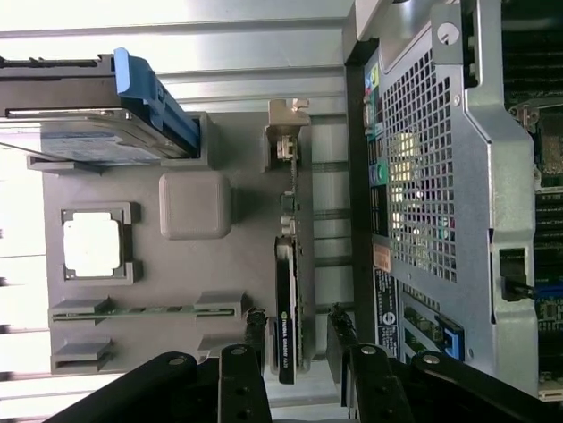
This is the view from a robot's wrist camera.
Question: Distance, the spot at (78, 202) to the spot at (20, 349)? [cm] Number only.
Answer: 13.6

Question: the depth at the spot at (78, 202)? [cm] Number only.
Answer: 28.1

Question: Distance between the spot at (101, 83) and the spot at (302, 369) please
[cm] Number only.
Answer: 21.5

Question: what's the real distance the spot at (285, 311) to the spot at (306, 328)
[cm] Number only.
Answer: 8.5

Question: How far back from the lens is the spot at (478, 95)? [cm] Number only.
Answer: 14.3

